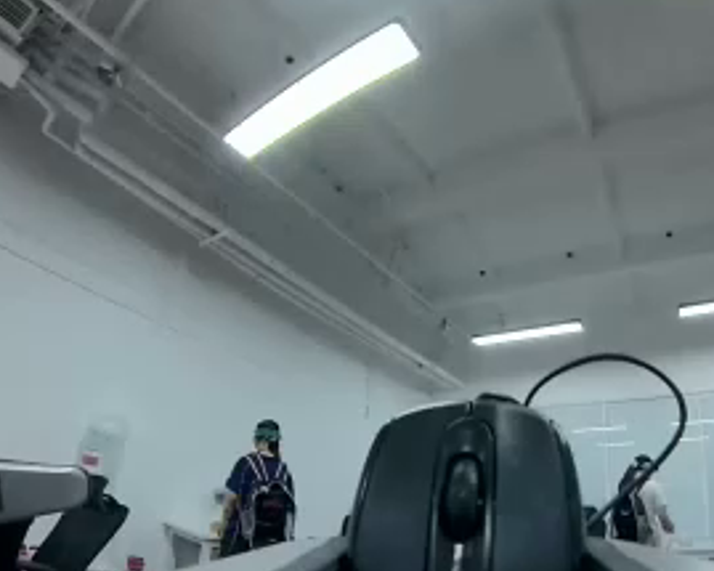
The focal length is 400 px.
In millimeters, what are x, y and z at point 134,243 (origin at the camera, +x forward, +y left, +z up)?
(3117, 1737, 356)

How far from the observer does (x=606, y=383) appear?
3989mm

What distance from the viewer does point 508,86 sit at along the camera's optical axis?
262.8 centimetres

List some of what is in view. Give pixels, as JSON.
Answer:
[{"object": "cable", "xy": [627, 397]}]

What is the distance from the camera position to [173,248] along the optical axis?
3.365 m

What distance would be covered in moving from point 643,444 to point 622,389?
71.4 cm

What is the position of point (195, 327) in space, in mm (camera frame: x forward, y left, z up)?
(3328, 1338, -322)

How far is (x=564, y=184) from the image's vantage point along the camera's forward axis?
319.8cm

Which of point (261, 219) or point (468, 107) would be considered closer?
point (468, 107)

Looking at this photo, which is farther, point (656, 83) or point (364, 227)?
point (364, 227)

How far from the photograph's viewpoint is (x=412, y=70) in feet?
8.856

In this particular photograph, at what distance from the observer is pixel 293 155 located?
362.3cm

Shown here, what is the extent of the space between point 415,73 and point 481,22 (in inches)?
23.05

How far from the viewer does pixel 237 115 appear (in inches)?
126.95

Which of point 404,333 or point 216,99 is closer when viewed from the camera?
point 216,99

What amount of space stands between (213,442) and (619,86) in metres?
4.077

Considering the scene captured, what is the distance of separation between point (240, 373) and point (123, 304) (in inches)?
43.72

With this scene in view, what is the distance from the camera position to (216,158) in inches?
125.87
